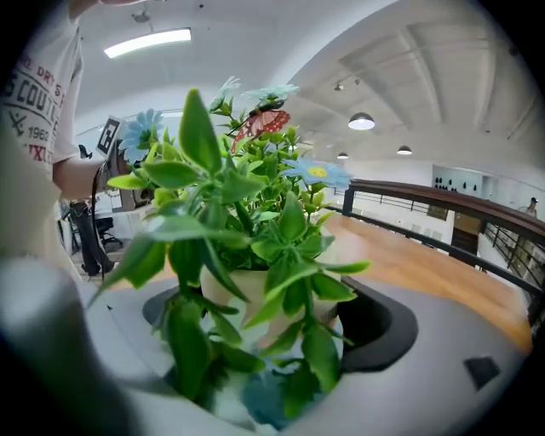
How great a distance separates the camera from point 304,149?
5.000m

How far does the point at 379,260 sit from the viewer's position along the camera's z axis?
29.8 centimetres

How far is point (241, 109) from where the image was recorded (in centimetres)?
215.3

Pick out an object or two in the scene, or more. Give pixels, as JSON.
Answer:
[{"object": "cream-white pot", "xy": [249, 293]}]
